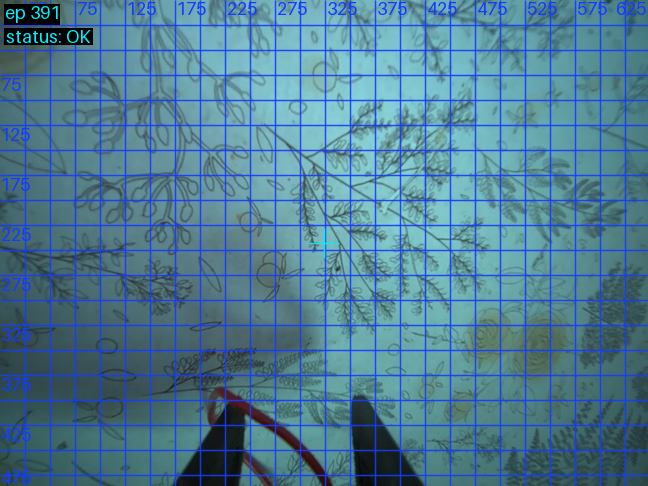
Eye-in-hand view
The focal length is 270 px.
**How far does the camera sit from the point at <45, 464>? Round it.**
Approximately 8 centimeters.

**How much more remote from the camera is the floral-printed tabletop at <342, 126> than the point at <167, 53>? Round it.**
Approximately 2 centimeters.

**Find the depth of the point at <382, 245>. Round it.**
Approximately 12 centimeters.

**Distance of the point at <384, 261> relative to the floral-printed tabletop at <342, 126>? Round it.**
Approximately 5 centimeters.

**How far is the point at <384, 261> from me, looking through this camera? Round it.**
Approximately 12 centimeters.

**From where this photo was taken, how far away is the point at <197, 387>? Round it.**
Approximately 10 centimeters.

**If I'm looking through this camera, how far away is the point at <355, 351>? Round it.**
Approximately 12 centimeters.

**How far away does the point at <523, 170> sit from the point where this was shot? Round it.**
Approximately 14 centimeters.

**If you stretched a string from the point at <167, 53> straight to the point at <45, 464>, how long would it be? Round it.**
Approximately 14 centimeters.

